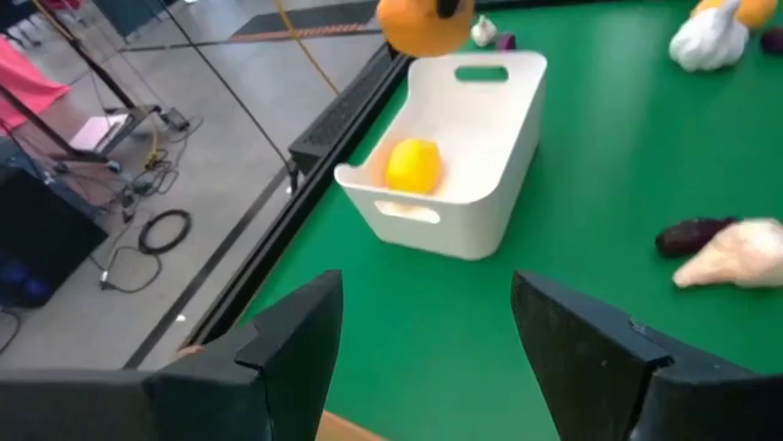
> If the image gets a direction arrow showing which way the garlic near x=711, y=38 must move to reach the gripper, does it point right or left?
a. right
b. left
b
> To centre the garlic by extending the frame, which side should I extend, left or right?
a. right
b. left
a
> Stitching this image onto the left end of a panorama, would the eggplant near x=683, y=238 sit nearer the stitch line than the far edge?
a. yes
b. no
a
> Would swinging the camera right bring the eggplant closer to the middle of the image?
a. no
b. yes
b
